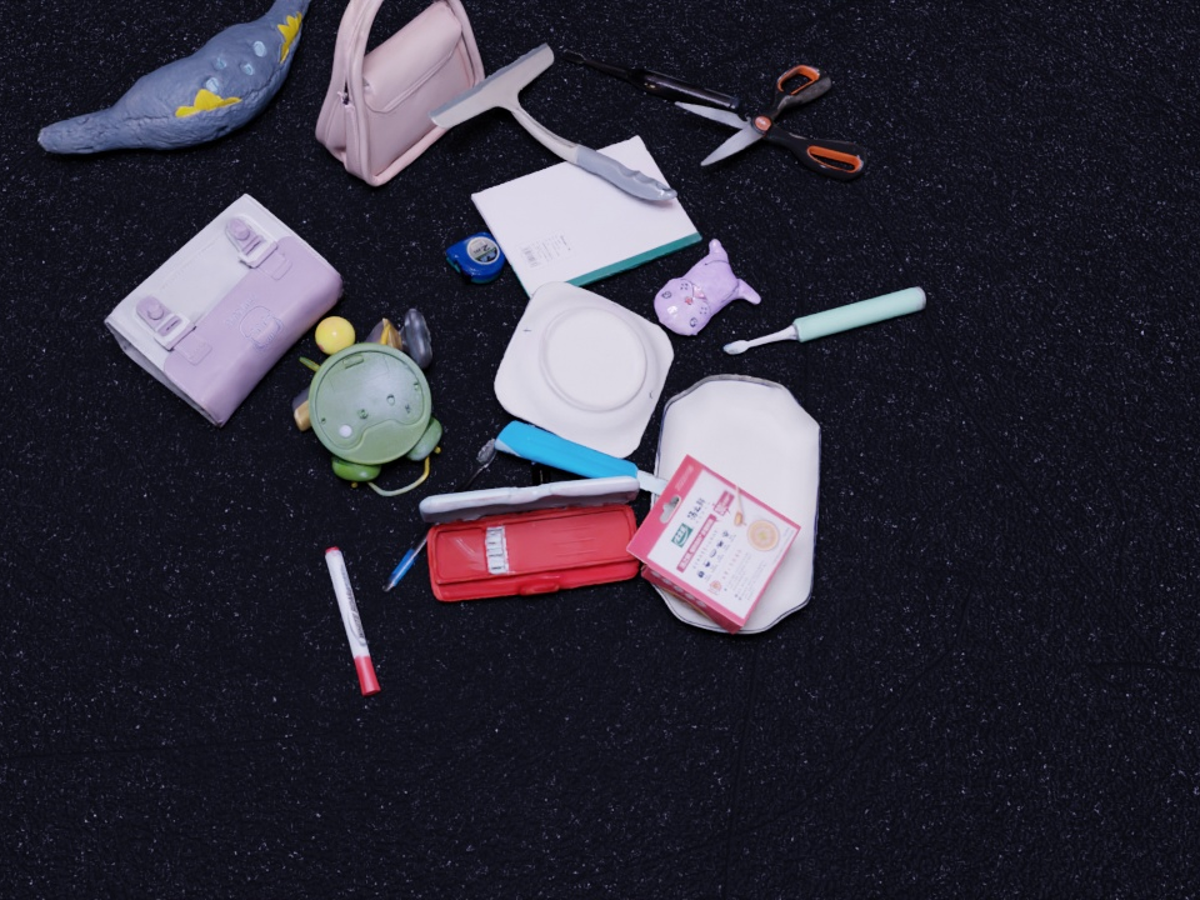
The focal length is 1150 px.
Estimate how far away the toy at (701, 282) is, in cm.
120.7
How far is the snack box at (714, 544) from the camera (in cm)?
106.3
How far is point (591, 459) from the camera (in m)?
1.107
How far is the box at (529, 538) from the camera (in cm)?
106.0
